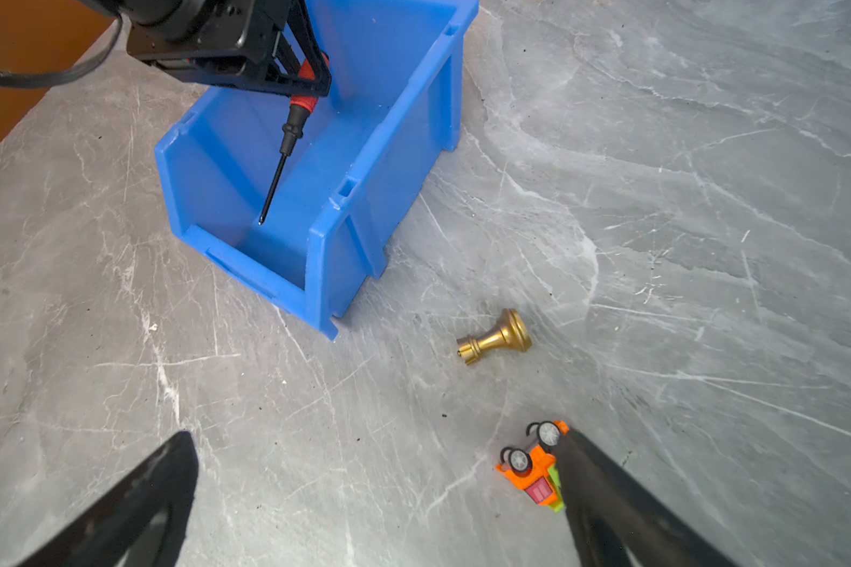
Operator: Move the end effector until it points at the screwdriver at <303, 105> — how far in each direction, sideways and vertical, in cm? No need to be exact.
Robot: left by 5 and up by 5
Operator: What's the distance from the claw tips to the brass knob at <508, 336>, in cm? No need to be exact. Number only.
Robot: 17
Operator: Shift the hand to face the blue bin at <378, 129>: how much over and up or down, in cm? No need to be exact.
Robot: right by 0 and up by 4
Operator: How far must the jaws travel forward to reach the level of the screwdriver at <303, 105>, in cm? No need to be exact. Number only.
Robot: 21
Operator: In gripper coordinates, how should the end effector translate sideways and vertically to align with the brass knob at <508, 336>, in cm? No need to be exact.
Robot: right by 9 and down by 7
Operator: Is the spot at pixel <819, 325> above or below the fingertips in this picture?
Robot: above
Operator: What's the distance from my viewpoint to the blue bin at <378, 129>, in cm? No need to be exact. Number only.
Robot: 23
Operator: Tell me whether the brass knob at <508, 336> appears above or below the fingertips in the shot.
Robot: above
